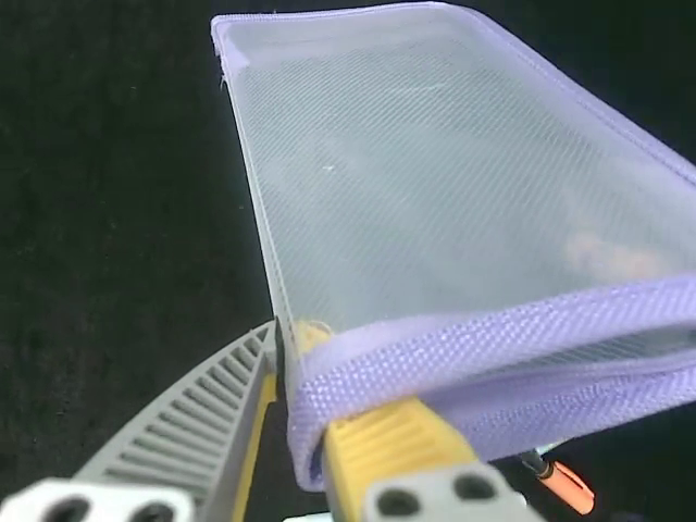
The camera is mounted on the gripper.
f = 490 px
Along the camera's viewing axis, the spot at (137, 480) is 8 cm out.
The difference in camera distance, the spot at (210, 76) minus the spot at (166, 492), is 19 cm.
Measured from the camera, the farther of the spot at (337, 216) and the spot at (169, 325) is the spot at (169, 325).
